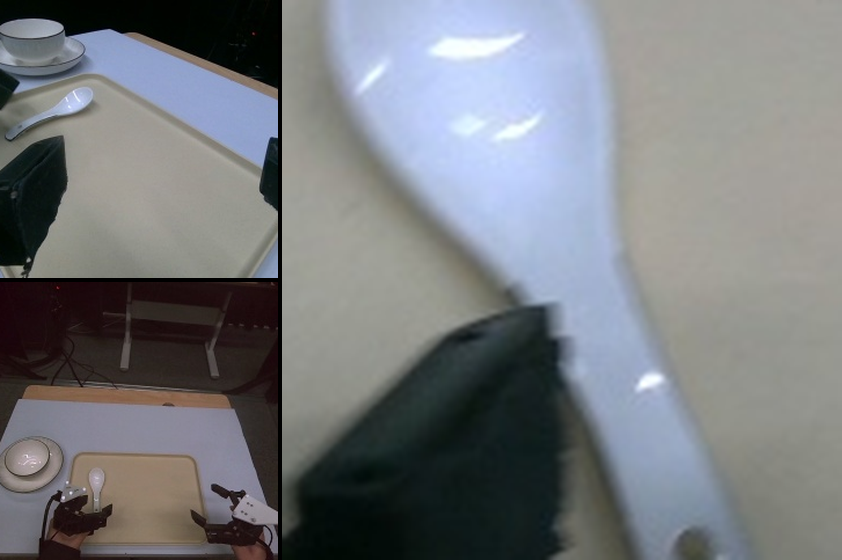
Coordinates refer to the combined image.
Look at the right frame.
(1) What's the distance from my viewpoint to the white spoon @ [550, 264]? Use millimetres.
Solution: 163 mm
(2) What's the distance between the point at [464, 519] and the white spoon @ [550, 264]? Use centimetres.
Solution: 9 cm
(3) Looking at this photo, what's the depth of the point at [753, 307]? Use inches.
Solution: 7 in
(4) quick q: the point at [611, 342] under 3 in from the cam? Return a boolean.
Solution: false
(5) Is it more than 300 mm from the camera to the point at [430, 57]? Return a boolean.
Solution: false
